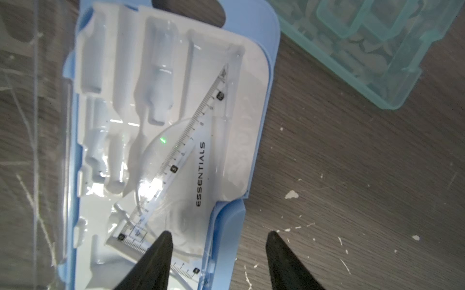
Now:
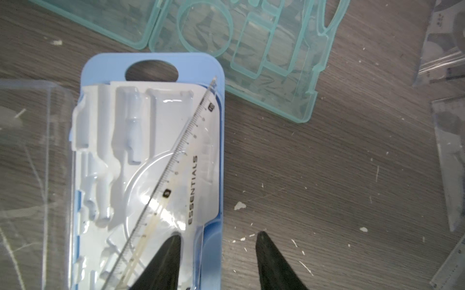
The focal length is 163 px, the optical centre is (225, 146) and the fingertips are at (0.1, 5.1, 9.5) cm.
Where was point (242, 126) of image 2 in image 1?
[314, 101]
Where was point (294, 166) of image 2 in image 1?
[363, 159]
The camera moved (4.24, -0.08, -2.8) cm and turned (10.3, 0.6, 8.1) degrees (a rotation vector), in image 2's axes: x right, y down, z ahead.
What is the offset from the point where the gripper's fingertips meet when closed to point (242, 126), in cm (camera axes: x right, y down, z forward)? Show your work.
In image 1: (314, 101)
Lens distortion: small
Corrected for the turn = (314, 101) rotated by (-10.3, -0.6, -8.1) degrees = (304, 120)
Disparity in x = 304 - 242 = 62 px
Pixels from centre = 304 - 225 = 79 px
Depth = (focal length * move right - pixels from centre * move ahead) / disparity = (163 * 4.24 - 79 * (-2.8)) / 62 = (691.12 - (-221.2)) / 62 = 912.32 / 62 = 14.7 cm
Right of the camera: about 1.5 cm
Down from the camera: about -1.6 cm
Offset = (right, down, depth) - fingertips = (1.5, -1.6, 14.7) - (0.1, 5.1, 9.5) = (1.4, -6.7, 5.2) cm
Between the fingers? no
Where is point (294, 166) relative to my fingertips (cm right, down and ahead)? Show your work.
In image 1: (363, 159)
Lens distortion: small
Corrected for the turn = (363, 159) rotated by (-10.3, -0.6, -8.1) degrees = (365, 169)
Disparity in x = 365 - 294 = 71 px
Pixels from centre = 365 - 225 = 140 px
Depth = (focal length * move right - pixels from centre * move ahead) / disparity = (163 * 4.24 - 140 * (-2.8)) / 71 = (691.12 - (-392)) / 71 = 1083.12 / 71 = 15.3 cm
Right of the camera = (x - centre x) * depth / focal length = (294 - 225) * 15.3 / 163 = 6.5 cm
Down from the camera = (y - centre y) * depth / focal length = (166 - 146) * 15.3 / 163 = 1.9 cm
Offset = (right, down, depth) - fingertips = (6.5, 1.9, 15.3) - (0.1, 5.1, 9.5) = (6.4, -3.2, 5.8) cm
Between the fingers? no
